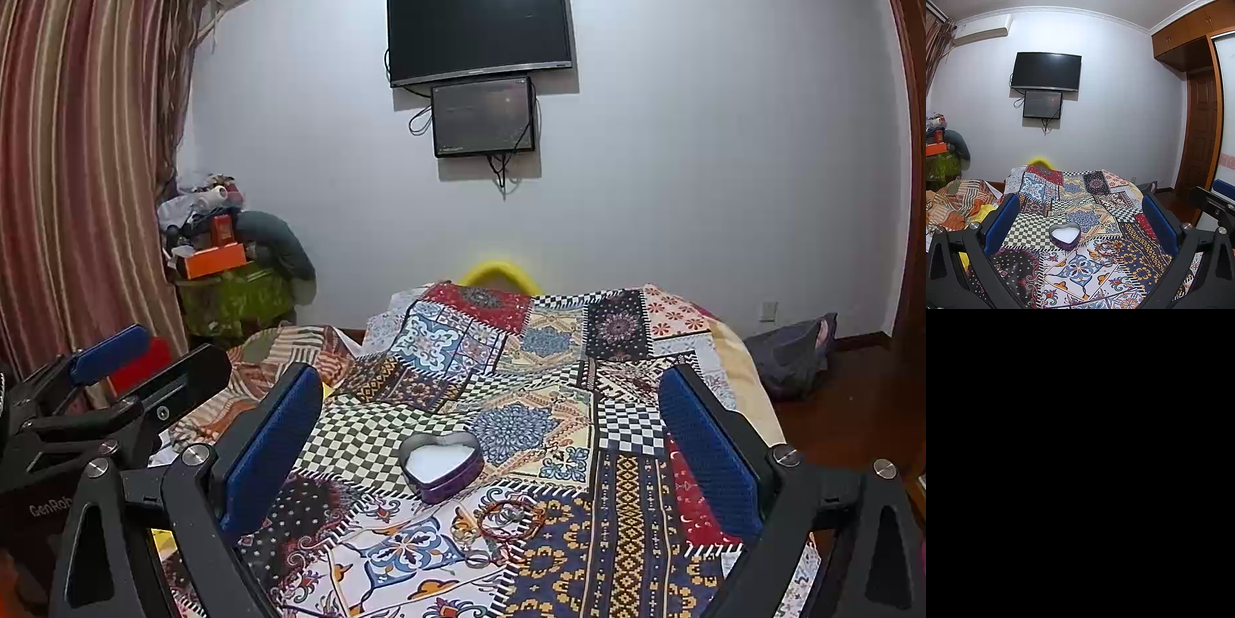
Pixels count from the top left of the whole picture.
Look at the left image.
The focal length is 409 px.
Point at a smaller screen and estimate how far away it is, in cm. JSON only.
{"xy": [484, 118], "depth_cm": 148.9}
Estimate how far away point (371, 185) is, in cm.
172.2
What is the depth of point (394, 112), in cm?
162.5
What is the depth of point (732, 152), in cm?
138.3
